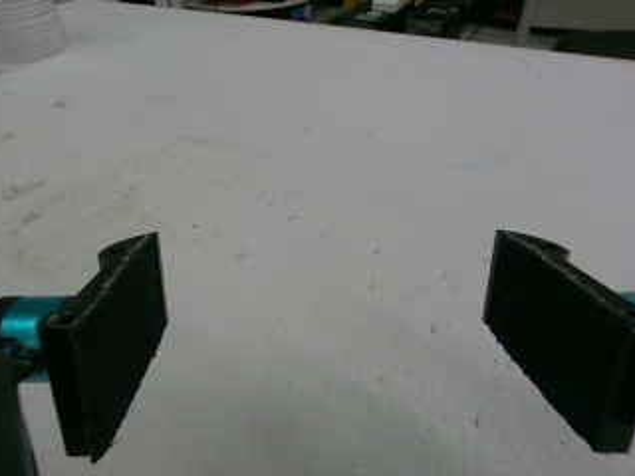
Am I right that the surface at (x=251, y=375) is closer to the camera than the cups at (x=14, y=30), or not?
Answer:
Yes
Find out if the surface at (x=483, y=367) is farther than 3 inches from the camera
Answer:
Yes
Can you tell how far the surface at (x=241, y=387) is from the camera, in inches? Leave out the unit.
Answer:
5.3
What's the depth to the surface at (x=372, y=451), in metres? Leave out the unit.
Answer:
0.122
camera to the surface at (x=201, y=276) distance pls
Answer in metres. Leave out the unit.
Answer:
0.172
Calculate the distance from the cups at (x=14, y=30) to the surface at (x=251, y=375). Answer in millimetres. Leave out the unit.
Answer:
400
